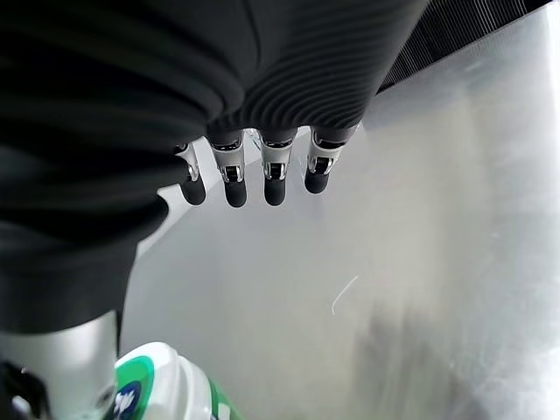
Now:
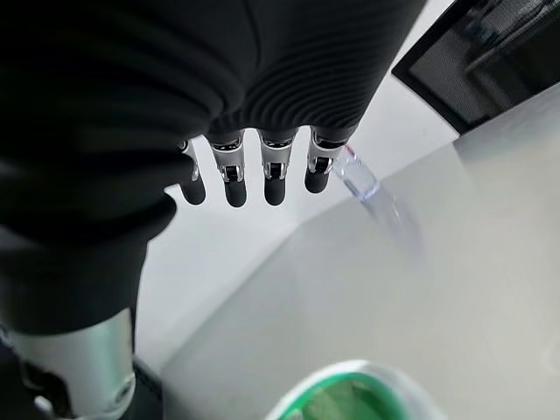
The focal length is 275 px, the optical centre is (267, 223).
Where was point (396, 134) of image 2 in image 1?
hidden
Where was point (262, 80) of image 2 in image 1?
on the gripper
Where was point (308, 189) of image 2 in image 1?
on the gripper
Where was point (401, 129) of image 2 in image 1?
hidden
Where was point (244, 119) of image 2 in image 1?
on the gripper
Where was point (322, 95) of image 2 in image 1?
on the gripper
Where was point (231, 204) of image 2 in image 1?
on the gripper
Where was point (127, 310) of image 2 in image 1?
on the gripper
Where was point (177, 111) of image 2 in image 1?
on the gripper
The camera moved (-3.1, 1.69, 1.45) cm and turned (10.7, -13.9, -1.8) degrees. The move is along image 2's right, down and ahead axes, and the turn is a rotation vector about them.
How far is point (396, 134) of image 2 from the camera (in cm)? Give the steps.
Match in image 1: hidden, so can't triangulate
Depth by eye ~ 62.8 cm
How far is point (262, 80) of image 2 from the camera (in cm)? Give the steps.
Match in image 1: it moves with the camera, so can't triangulate
Depth by eye ~ 7.0 cm
